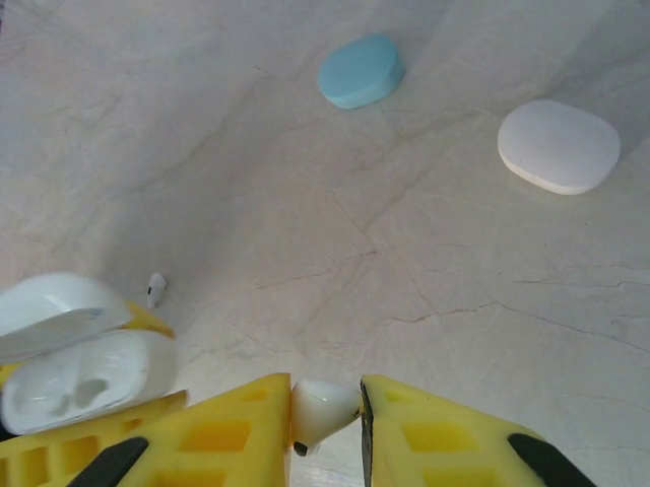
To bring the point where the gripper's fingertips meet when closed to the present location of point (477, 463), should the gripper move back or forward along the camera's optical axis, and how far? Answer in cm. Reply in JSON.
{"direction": "back", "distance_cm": 3.6}

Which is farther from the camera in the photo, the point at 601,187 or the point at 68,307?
the point at 601,187

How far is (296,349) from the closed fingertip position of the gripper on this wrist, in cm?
20.4

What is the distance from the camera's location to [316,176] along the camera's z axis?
0.31 meters

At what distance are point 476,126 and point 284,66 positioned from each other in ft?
0.56

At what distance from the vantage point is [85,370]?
0.11 m

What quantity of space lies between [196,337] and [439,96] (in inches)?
10.52

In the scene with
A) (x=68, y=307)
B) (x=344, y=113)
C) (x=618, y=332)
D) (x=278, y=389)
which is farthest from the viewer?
(x=344, y=113)

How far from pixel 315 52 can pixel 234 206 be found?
143 millimetres

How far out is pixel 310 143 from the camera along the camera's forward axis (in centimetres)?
31.3

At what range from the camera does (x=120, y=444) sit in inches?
2.43

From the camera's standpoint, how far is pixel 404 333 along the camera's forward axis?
25.6 cm

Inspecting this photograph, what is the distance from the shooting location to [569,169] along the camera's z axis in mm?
204

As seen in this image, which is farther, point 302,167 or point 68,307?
point 302,167

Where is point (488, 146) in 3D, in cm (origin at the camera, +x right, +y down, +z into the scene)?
(10.5, -6.2, 24.9)

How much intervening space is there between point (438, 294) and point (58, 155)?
1.587 ft

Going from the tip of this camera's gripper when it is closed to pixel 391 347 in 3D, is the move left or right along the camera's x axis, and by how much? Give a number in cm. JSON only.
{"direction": "right", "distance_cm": 4.5}

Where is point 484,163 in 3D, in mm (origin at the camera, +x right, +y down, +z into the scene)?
(103, -51, 248)

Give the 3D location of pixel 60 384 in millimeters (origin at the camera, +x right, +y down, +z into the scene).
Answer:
(-74, 39, 112)

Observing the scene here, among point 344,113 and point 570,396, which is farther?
point 344,113

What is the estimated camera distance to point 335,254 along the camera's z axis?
0.946ft

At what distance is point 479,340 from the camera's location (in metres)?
0.23

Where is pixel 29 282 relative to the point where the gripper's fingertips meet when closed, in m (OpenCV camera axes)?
(-0.078, -0.025, 0.012)

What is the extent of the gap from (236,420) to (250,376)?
251 millimetres

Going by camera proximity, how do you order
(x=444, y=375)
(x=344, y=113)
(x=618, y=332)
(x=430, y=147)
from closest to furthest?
1. (x=618, y=332)
2. (x=444, y=375)
3. (x=430, y=147)
4. (x=344, y=113)

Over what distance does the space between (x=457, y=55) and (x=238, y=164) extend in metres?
0.19

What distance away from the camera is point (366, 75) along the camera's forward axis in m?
0.27
